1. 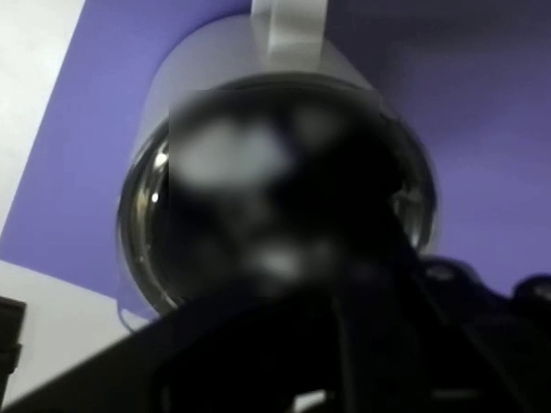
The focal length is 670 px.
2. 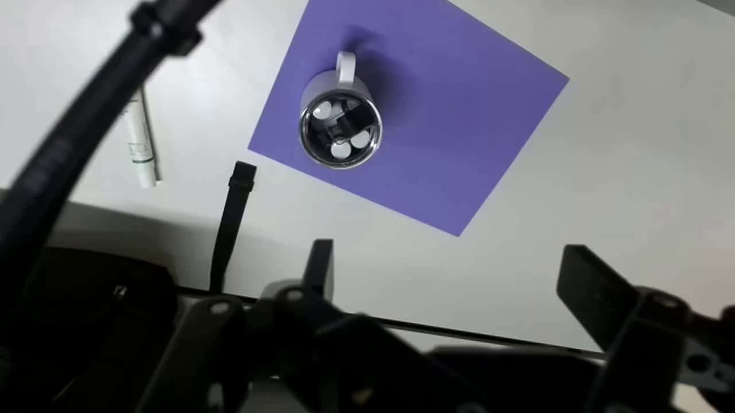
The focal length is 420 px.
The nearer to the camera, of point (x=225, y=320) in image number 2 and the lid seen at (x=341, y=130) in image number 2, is point (x=225, y=320) in image number 2.
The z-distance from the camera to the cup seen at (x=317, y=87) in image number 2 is 17.5 inches.
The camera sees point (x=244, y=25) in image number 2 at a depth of 18.0 inches.
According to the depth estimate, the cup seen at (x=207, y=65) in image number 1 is 7.5 inches from the camera.
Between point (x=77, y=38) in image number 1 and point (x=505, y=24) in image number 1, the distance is 6.5 inches.
